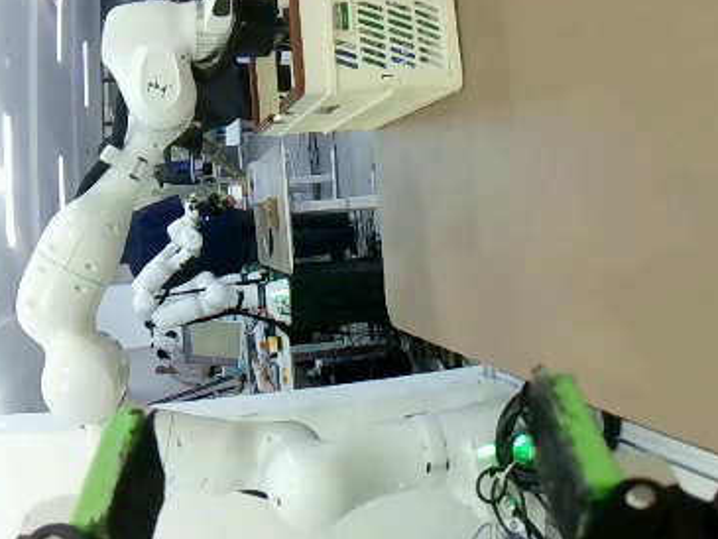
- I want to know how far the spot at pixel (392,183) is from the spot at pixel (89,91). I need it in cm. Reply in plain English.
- The direct distance between the spot at pixel (392,183) and the spot at pixel (89,91) works out to 479.1 cm.
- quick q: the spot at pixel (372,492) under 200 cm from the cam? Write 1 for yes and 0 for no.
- 1
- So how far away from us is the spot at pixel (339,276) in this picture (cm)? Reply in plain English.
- The z-distance from the camera to the spot at pixel (339,276) is 317.7 cm.
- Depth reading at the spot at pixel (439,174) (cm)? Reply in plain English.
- The estimated depth of the spot at pixel (439,174) from the camera is 92.7 cm.
